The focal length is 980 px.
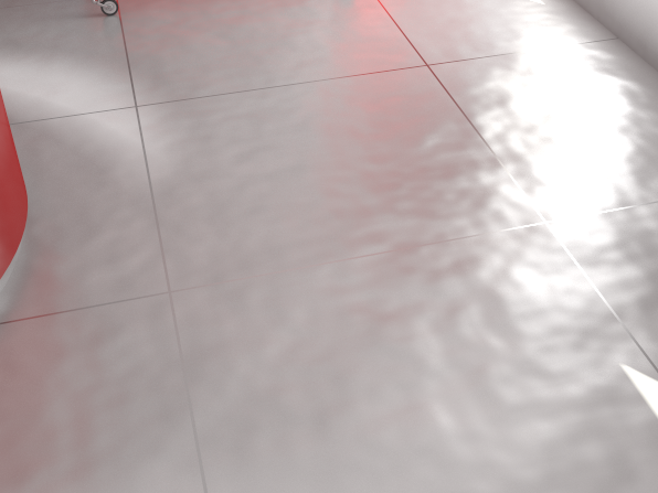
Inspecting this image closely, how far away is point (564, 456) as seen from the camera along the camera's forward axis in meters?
2.93

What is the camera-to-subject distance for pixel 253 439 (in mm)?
3046

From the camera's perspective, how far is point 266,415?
3.13 m

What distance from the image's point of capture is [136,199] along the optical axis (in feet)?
13.6

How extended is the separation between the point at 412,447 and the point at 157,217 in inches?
62.8

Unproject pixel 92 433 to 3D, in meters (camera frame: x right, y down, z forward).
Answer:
(-0.73, 0.58, 3.10)

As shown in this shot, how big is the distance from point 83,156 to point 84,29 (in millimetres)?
1435

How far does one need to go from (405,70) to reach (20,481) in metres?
2.94

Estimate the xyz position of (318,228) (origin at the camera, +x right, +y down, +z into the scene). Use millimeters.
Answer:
(-41, -71, 3929)

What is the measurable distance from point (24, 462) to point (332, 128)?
85.6 inches

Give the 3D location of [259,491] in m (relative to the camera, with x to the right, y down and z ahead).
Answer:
(-0.20, 0.71, 2.88)

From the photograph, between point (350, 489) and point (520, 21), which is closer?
point (350, 489)

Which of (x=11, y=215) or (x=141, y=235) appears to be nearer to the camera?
(x=11, y=215)

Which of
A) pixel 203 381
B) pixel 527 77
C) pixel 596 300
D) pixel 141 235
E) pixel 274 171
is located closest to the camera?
pixel 203 381

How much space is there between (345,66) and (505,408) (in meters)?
2.52

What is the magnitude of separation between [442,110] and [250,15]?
158 cm

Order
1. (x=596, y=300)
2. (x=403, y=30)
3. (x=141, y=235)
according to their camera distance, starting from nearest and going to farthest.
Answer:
(x=596, y=300)
(x=141, y=235)
(x=403, y=30)

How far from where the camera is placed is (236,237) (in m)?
3.90

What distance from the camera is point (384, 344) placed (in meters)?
3.36

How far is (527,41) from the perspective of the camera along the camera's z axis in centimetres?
527

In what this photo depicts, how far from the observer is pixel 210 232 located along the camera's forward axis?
3942 mm

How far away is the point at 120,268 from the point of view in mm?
3775

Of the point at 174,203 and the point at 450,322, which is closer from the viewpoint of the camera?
the point at 450,322
